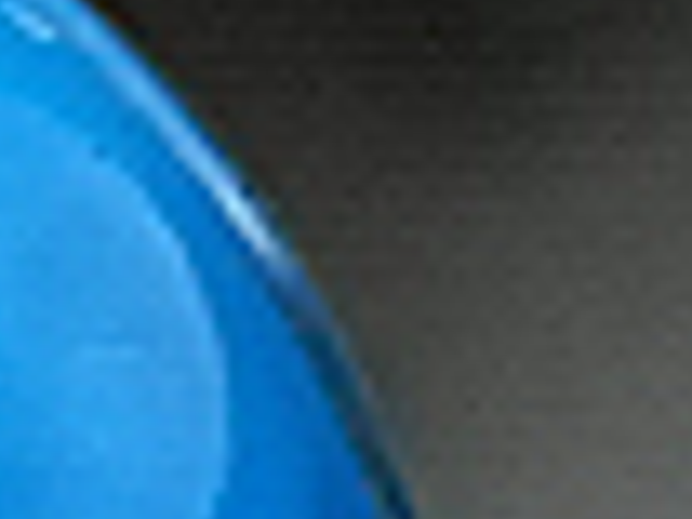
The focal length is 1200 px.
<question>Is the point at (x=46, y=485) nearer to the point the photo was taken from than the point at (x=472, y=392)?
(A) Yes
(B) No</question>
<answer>A</answer>
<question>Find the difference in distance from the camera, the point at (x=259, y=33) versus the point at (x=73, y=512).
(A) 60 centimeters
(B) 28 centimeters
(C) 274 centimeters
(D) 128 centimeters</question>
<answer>B</answer>
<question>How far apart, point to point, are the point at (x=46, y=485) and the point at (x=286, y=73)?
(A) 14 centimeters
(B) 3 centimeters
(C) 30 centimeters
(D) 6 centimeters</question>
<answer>C</answer>
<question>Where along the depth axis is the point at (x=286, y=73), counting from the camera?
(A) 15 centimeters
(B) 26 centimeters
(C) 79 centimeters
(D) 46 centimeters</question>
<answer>D</answer>
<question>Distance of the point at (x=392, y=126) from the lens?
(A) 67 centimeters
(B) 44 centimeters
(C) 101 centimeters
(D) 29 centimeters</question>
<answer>B</answer>
